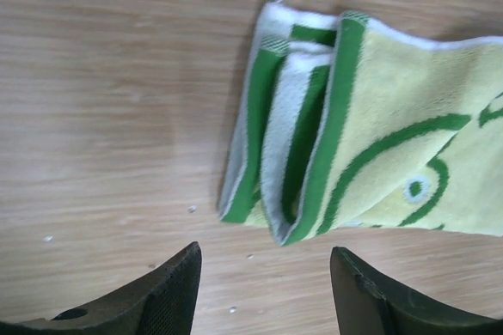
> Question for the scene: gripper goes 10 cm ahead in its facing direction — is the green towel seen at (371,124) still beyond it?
No
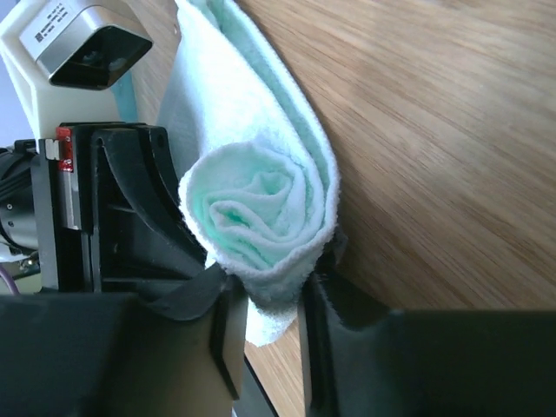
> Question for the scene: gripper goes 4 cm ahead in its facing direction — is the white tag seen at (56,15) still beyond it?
Yes
